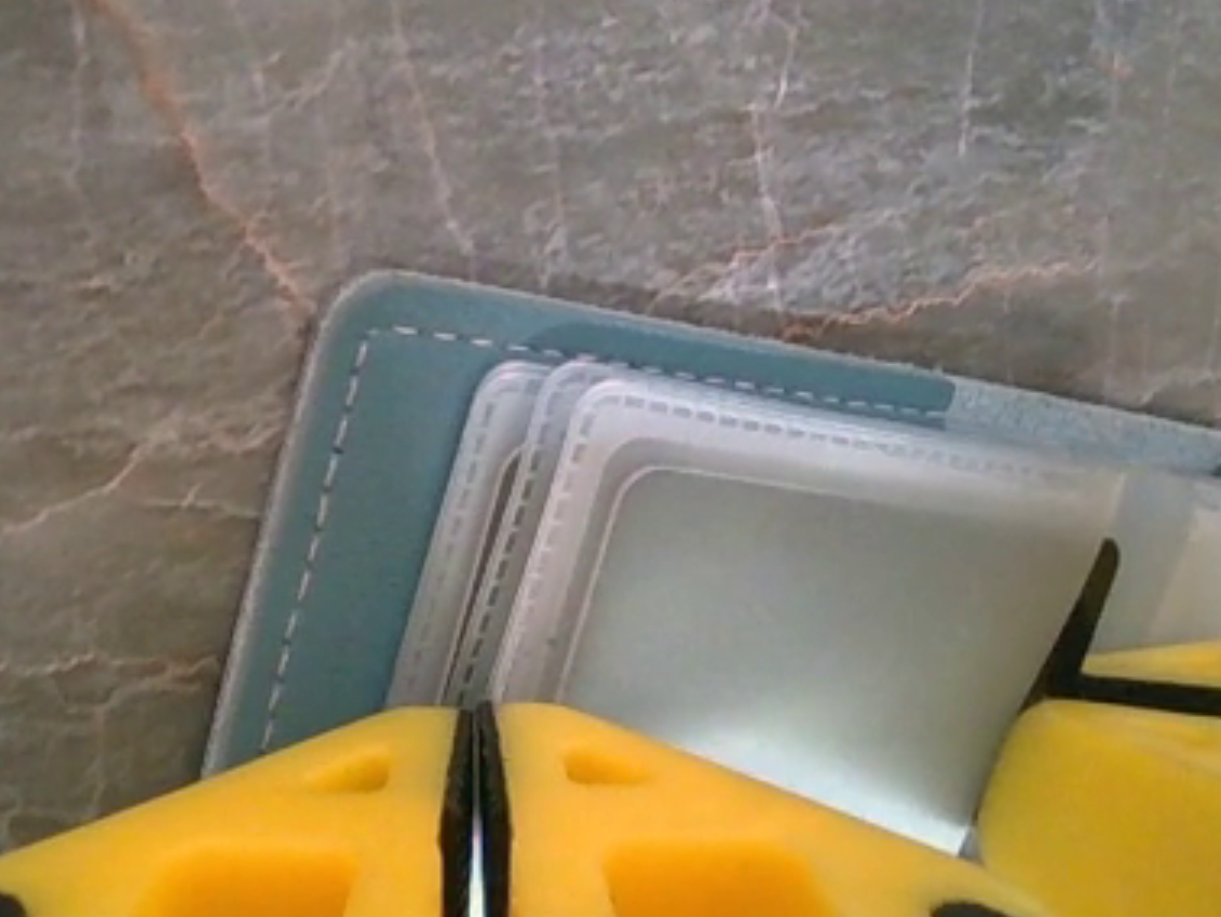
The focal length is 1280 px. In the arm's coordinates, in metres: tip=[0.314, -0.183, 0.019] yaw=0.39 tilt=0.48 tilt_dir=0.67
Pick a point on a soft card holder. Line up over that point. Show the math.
Soft card holder: pixel (361, 484)
Where the gripper would land: (423, 698)
Error right in the image ~ -0.004 m
Error up in the image ~ 0.021 m
Image right, in the arm's axes = (cos(yaw), sin(yaw)) = (cos(0.39), sin(0.39)) = (0.925, 0.380)
Image up, in the arm's axes = (-sin(yaw), cos(yaw)) = (-0.380, 0.925)
Move = error right * image right + error up * image up = -0.004 * (0.925, 0.380) + 0.021 * (-0.380, 0.925) = (-0.012, 0.018) m
Target = tip + move = (0.314, -0.183) + (-0.012, 0.018) = (0.302, -0.165) m
Distance to move = sqrt((-0.012)**2 + 0.018**2) = 0.022 m
Lined up before moving (within 0.02 m)? 0.022 >= 0.02, so no
